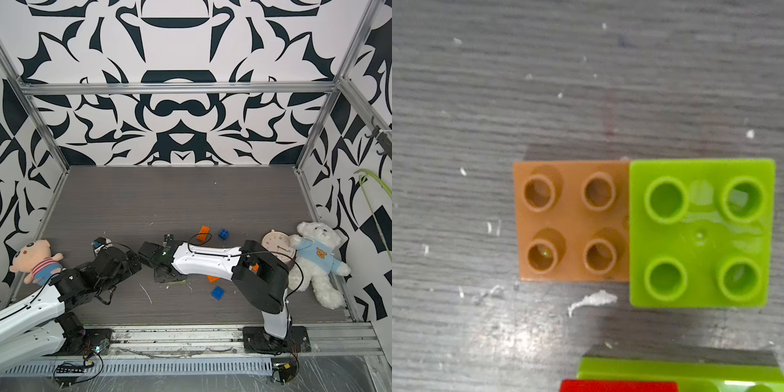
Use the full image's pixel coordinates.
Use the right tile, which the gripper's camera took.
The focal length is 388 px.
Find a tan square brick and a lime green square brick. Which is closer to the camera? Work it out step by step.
Tan square brick: pixel (570, 221), depth ≈ 10.4 cm
Lime green square brick: pixel (703, 230), depth ≈ 8.4 cm
Depths: 8.4 < 10.4
Answer: lime green square brick
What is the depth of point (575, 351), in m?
0.122
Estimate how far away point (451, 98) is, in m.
0.110
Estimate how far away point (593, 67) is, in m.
0.107
